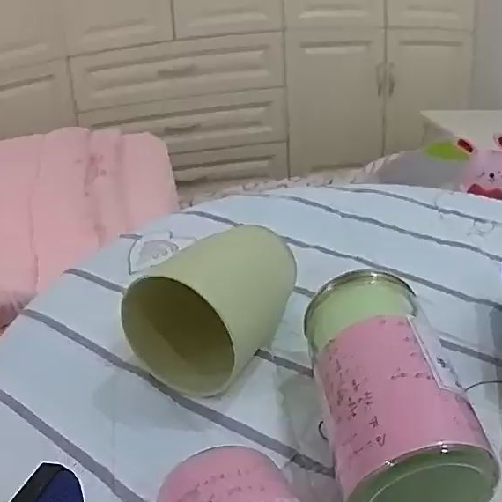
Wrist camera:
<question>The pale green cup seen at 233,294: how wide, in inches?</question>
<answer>Probably around 2.8 in.</answer>
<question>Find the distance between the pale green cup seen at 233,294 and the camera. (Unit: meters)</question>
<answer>About 0.291 m.</answer>
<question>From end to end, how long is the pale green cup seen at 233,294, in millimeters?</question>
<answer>It measures roughly 116 mm.</answer>
